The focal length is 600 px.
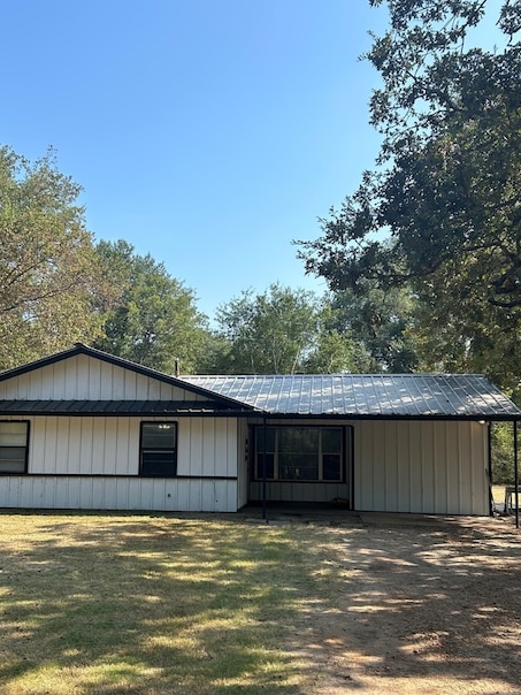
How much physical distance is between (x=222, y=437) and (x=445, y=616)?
7922mm

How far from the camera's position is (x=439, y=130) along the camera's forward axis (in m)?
12.5

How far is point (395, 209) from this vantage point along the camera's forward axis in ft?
39.2

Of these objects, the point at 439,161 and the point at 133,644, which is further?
the point at 439,161

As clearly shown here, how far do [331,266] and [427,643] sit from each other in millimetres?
9096

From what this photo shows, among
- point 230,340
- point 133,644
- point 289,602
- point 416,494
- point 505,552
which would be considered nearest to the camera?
point 133,644

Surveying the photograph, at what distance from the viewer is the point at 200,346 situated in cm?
4188

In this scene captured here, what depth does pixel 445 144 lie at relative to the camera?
1198cm

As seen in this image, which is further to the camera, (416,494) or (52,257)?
(52,257)

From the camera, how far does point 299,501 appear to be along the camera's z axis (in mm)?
15479

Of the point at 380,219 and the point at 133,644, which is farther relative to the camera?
the point at 380,219

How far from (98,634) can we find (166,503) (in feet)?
27.6

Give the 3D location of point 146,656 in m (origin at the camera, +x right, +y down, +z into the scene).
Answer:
(-0.86, 2.33, 4.40)

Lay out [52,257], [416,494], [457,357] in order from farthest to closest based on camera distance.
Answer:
1. [52,257]
2. [457,357]
3. [416,494]

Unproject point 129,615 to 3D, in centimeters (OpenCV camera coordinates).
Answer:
(-122, 250, 545)

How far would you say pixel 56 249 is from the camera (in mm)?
21358

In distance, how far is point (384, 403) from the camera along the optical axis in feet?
45.7

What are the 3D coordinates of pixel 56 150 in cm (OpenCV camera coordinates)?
(-882, -849, 2623)

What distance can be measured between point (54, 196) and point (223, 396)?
1689 cm

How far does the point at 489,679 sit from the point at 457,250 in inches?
349

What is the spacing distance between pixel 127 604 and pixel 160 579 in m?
1.15

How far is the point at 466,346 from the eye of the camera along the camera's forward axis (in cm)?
1817

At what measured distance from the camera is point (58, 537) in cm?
964
